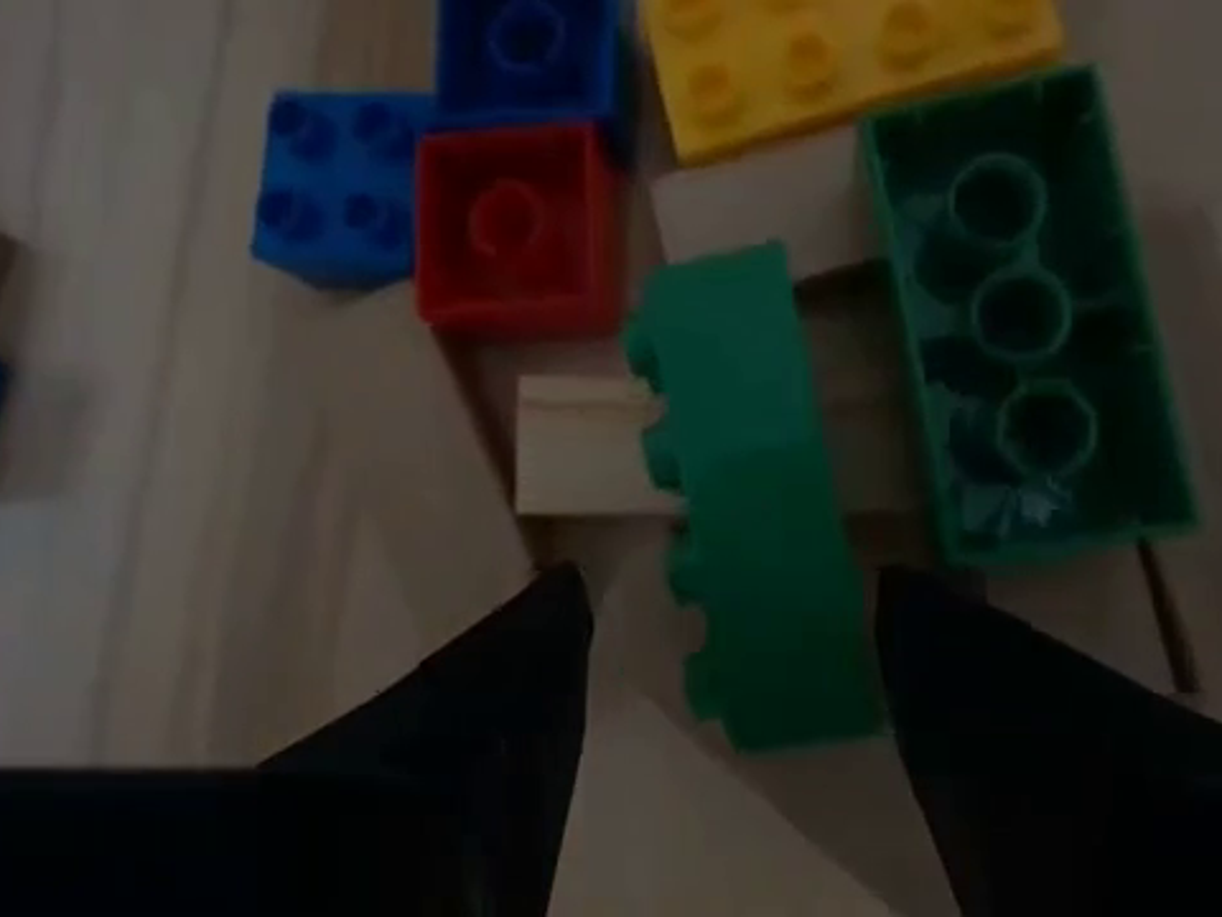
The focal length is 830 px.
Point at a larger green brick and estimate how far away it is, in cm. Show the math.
Location: (1057, 475)
Opposite edges: (974, 93), (1073, 551)
Span in pixels = √((1073 − 974)² + (551 − 93)²) = 469 px
Physical span ≈ 6.3 cm
Distance from the camera = focal length × physical span ÷ span in pixels = 830 × 6.3 ÷ 469 = 11.1 cm
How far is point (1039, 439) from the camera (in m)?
0.111
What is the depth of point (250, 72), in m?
0.174
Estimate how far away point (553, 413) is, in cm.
14.2
